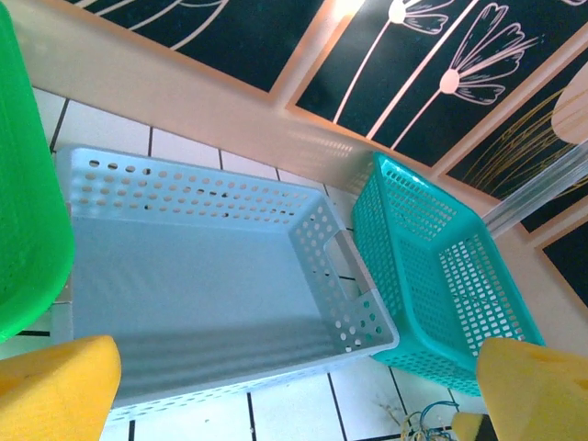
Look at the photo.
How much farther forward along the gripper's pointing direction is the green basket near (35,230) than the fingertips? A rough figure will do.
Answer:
0.13 meters.
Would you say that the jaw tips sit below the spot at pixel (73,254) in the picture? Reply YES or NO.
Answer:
YES.
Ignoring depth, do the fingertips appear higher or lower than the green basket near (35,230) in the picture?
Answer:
Lower.
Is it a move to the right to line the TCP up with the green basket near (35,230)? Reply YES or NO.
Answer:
NO.
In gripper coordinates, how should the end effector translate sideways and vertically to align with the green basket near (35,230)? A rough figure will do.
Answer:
Left by 0.17 meters, down by 0.03 meters.
